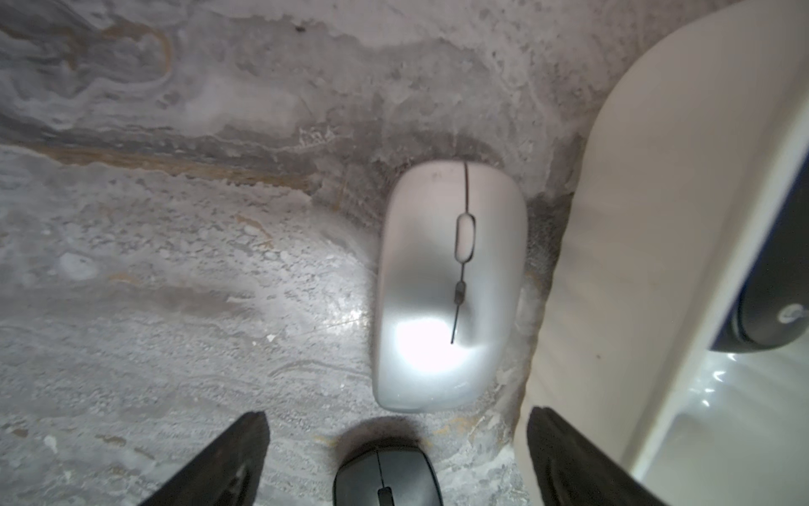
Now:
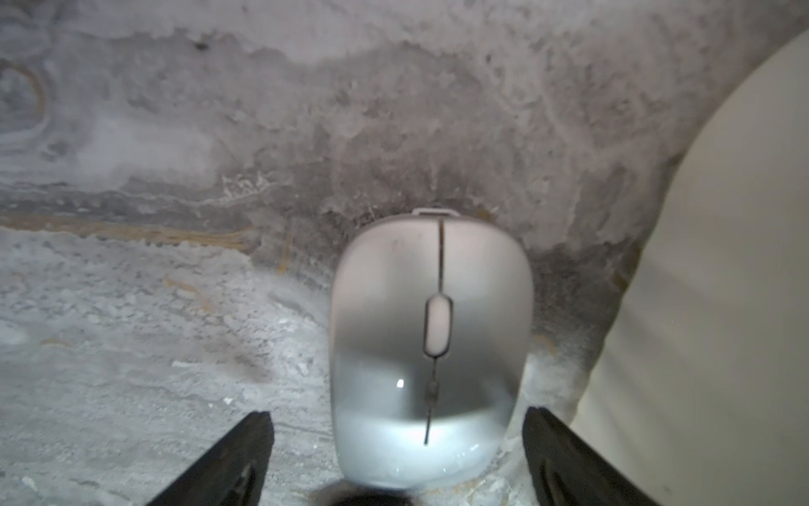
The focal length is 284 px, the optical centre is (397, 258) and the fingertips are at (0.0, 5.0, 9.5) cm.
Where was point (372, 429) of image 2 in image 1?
[409, 329]
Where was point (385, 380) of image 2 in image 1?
[422, 285]
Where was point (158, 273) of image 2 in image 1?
[232, 210]
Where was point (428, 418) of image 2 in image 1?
[453, 316]
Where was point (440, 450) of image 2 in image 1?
[461, 351]
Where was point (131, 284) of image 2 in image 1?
[206, 220]
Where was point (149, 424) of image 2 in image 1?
[192, 366]
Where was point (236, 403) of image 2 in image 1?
[277, 340]
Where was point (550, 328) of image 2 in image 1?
[534, 264]
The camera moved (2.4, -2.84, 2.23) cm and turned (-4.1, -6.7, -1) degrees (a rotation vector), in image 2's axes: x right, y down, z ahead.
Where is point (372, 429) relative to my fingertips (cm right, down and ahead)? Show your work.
Match in image 1: (409, 329)
Lens distortion: small
Without the rotation = (409, 329) rotated by (4.1, 6.7, 1) degrees = (441, 309)
Parallax in y = 309 - 429 = -120 px
Pixels from centre = 309 - 258 = 51 px
Depth = (focal length * move down - pixels from centre * move ahead) / parallax = (284 * (-2.84) - 51 * 2.23) / (-120) = (-806.56 - 113.73) / (-120) = -920.29 / (-120) = 7.7 cm
Right of the camera ~ -0.7 cm
Down from the camera ~ 4.3 cm
Offset = (right, down, depth) - fingertips = (-0.7, 4.3, 7.7) - (0.0, 5.0, 9.5) = (-0.7, -0.7, -1.8) cm
Between the fingers? maybe
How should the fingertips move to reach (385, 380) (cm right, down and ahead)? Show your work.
Match in image 1: (422, 285)
Lens distortion: small
Without the rotation = (422, 285) rotated by (4.1, 6.7, 1) degrees = (455, 266)
Parallax in y = 266 - 380 = -114 px
Pixels from centre = 266 - 258 = 8 px
Depth = (focal length * move down - pixels from centre * move ahead) / parallax = (284 * (-2.84) - 8 * 2.23) / (-114) = (-806.56 - 17.84) / (-114) = -824.4 / (-114) = 7.2 cm
Right of the camera ~ -0.3 cm
Down from the camera ~ 2.9 cm
Offset = (right, down, depth) - fingertips = (-0.3, 2.9, 7.2) - (0.0, 5.0, 9.5) = (-0.3, -2.1, -2.3) cm
Between the fingers? no
